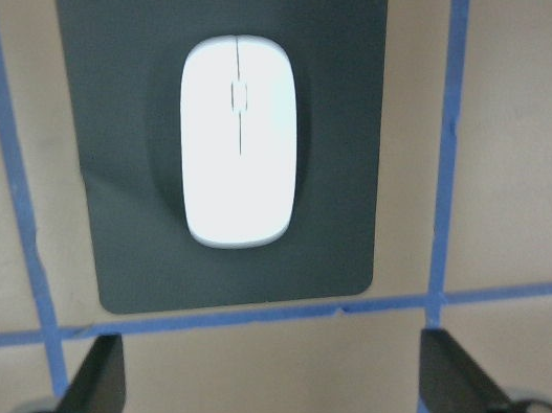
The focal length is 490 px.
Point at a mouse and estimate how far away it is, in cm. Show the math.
Location: (238, 122)
Endpoints: (182, 142), (297, 139)
Span in the image = √((297 − 182)² + (142 − 139)²) = 115 px
Actual span ≈ 5.8 cm
Depth = focal length × actual span ÷ span in the image = 490 × 5.8 ÷ 115 = 24.7 cm
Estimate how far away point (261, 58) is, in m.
0.23
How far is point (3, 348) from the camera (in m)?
0.29
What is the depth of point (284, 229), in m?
0.28
